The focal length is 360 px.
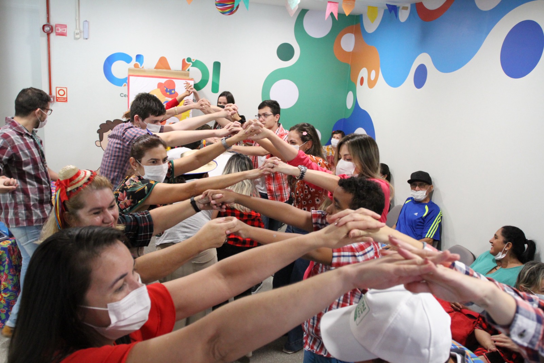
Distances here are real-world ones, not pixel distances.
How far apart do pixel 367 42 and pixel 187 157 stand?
4.54m

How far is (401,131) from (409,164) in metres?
0.49

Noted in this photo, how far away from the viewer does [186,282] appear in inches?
47.1

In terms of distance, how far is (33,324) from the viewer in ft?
2.73

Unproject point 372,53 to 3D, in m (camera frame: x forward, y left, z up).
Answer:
(5.69, -1.59, 2.02)

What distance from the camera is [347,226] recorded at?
1.16 m

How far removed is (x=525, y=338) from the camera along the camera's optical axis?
0.77 metres

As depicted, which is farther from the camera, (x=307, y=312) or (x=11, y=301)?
(x=11, y=301)

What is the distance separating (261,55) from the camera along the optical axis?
6047 millimetres

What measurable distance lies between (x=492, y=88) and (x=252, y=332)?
3625 mm

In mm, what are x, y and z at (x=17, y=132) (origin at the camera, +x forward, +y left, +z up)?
(2584, 1831, 349)

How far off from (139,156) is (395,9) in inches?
171

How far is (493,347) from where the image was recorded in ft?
7.53

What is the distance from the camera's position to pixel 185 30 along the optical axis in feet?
18.7

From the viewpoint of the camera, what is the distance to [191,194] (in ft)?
6.89

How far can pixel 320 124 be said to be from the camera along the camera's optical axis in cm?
651

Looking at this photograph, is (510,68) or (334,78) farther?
(334,78)

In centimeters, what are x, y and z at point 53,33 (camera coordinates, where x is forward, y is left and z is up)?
(524, 319, 216)

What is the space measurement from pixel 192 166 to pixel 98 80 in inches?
157

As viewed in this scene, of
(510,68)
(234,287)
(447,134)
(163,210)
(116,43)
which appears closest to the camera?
(234,287)

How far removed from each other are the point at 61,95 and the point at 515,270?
19.9 ft

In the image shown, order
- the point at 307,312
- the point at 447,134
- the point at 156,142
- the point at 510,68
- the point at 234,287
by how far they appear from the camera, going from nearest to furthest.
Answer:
the point at 307,312, the point at 234,287, the point at 156,142, the point at 510,68, the point at 447,134

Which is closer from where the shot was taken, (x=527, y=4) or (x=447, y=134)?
(x=527, y=4)
